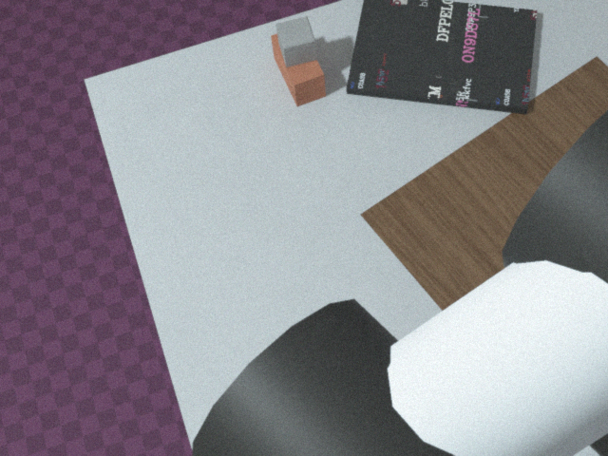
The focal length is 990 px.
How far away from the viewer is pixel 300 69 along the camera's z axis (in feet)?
3.22

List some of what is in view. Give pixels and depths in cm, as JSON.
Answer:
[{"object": "book", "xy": [445, 53], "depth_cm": 101.1}, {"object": "block", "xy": [296, 41], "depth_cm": 95.7}]

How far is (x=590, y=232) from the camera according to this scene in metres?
0.33

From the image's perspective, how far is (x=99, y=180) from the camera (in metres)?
1.85

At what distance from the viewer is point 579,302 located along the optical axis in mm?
331

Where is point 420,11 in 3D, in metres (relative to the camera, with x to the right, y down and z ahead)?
(0.122, -0.226, 1.038)

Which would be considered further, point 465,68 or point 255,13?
point 255,13

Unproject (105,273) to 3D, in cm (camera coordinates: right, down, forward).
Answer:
(-34.9, 8.0, 176.2)

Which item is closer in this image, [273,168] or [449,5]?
[273,168]

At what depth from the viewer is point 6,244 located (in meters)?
1.80

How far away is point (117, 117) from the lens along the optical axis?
3.330ft

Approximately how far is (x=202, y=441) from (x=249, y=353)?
0.53 meters

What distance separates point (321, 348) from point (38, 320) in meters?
1.46

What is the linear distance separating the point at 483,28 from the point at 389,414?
2.464 ft

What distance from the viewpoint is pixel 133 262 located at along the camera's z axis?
176.7cm

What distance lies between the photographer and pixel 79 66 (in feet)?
6.48

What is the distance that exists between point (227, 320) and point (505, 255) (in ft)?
1.86

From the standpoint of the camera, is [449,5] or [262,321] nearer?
[262,321]
